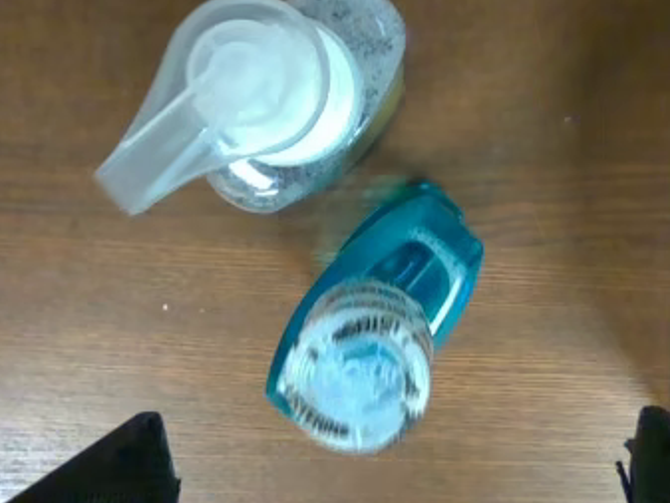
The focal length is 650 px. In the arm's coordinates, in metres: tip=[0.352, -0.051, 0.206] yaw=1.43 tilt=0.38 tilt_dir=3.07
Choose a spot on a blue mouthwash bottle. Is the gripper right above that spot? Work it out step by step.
Blue mouthwash bottle: at (376, 315)
Where the gripper would land: (407, 362)
Offset right in the image ≈ -0.006 m
Offset up in the image ≈ 0.010 m
Image right, in the arm's axes = (cos(yaw), sin(yaw)) = (cos(1.43), sin(1.43)) = (0.140, 0.990)
Image up, in the arm's axes = (-sin(yaw), cos(yaw)) = (-0.990, 0.140)
Move = offset right × image right + offset up × image up = -0.006 × (0.140, 0.990) + 0.010 × (-0.990, 0.140) = (-0.011, -0.005) m
Goal = tip + move = (0.352, -0.051) + (-0.011, -0.005) = (0.341, -0.056) m
Length of the move = √((-0.011)² + (-0.005)²) = 0.012 m
Lined up (within 0.02 m)? 0.012 < 0.02, so yes
